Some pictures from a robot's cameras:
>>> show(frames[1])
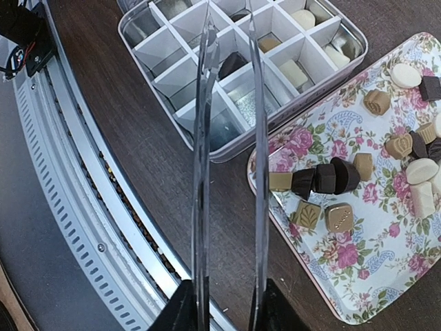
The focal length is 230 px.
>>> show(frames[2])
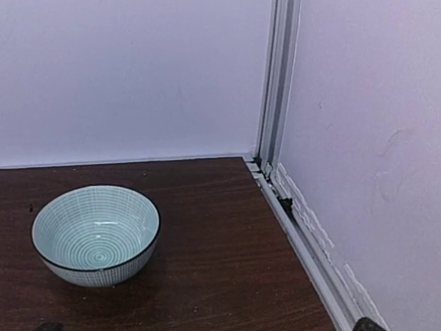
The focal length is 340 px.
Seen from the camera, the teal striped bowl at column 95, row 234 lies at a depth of 30 cm.
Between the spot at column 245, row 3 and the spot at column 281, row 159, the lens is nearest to the spot at column 245, row 3.
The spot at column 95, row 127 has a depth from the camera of 46 cm.
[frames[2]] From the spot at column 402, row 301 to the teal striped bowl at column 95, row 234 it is 29 cm.
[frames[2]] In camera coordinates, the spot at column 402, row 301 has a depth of 26 cm.
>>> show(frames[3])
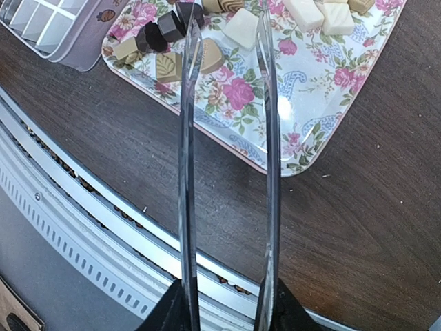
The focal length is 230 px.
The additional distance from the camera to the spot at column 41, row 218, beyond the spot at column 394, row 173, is 6 cm.
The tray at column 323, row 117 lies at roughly 17 cm from the camera.
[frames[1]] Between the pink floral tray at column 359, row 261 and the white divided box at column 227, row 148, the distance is 17 cm.
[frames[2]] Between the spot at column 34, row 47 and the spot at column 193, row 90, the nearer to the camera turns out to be the spot at column 34, row 47.
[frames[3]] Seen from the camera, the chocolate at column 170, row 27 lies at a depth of 16 cm.
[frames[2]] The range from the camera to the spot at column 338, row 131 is 37 cm.
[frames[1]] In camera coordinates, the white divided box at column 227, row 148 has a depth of 17 cm.
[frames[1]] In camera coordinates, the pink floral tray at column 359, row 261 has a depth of 19 cm.
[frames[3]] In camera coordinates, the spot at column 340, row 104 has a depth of 16 cm.
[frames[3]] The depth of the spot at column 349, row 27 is 15 cm.
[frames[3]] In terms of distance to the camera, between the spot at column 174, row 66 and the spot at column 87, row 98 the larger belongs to the spot at column 87, row 98.
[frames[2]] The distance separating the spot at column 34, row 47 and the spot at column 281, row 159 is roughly 40 cm.
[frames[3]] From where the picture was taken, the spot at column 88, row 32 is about 16 cm away.
